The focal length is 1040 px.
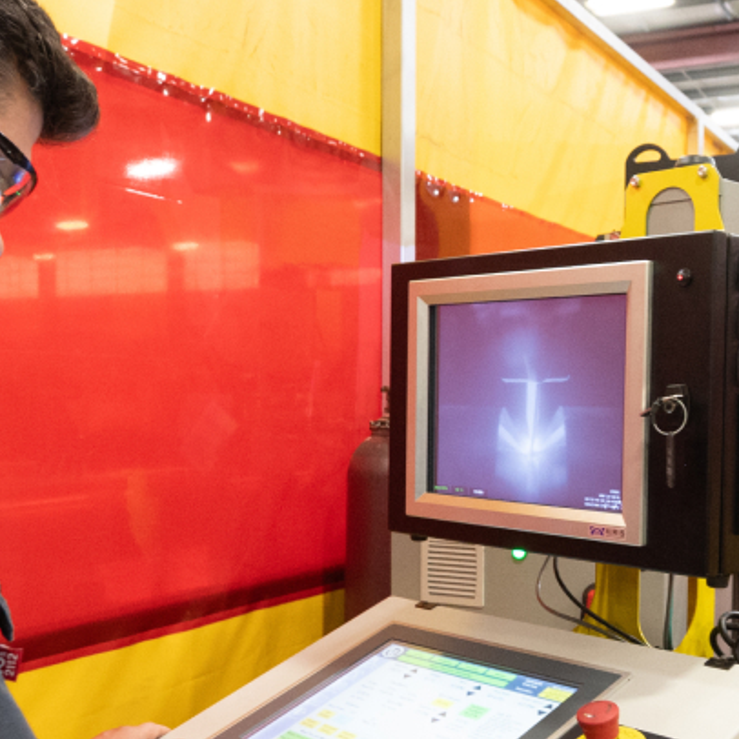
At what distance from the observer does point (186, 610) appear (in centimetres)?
204

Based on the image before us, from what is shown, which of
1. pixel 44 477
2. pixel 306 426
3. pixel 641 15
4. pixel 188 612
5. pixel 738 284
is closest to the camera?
pixel 738 284

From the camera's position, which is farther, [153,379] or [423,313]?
[153,379]

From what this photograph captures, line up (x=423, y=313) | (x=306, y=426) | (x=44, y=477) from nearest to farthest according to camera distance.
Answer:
1. (x=423, y=313)
2. (x=44, y=477)
3. (x=306, y=426)

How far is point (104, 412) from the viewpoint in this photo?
1.86m

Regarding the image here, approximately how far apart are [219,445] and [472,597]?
0.82m

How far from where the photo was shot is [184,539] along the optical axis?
204cm

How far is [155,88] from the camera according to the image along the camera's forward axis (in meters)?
2.02

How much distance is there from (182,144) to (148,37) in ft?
0.67

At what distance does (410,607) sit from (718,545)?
0.47 m

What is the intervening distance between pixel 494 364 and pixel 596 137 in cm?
321

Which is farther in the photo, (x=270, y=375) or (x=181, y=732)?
(x=270, y=375)

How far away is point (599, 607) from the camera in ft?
4.77

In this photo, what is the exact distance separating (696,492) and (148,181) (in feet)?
4.07

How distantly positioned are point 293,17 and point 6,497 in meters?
1.33

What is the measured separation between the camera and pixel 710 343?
3.77 ft

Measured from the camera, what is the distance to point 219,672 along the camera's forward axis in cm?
212

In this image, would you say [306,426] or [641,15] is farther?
[641,15]

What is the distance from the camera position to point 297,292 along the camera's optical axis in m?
2.41

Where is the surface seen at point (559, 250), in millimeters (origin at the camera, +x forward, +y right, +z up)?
(1289, 224, 138)

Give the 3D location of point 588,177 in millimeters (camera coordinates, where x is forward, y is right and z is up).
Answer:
(4251, 844, 736)

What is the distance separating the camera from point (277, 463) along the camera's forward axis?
2.31 meters

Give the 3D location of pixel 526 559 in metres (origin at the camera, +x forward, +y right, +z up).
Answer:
(1.47, 0.22, -0.27)
